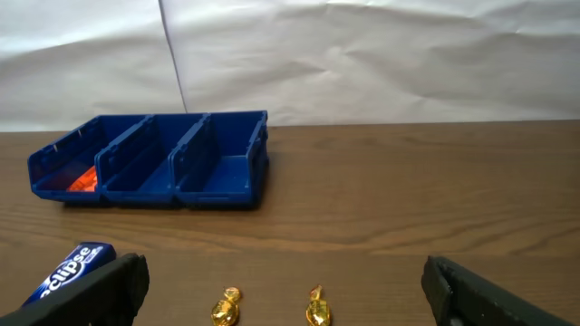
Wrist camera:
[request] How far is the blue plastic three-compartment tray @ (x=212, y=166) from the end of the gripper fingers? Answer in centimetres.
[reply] about 38.3 cm
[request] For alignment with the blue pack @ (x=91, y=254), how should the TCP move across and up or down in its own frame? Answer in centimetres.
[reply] 20.3 cm to the left, 14.8 cm down
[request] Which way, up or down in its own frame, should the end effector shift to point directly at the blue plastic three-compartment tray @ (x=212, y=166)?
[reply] down
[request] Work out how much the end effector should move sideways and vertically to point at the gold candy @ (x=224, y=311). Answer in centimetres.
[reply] 5.7 cm to the left, 15.7 cm down
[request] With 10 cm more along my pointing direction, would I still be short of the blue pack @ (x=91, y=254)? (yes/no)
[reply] yes
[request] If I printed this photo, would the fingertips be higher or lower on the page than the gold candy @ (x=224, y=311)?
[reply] higher
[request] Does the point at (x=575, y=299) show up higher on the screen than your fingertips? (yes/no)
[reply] no
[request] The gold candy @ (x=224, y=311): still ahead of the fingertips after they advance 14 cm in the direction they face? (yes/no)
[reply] no
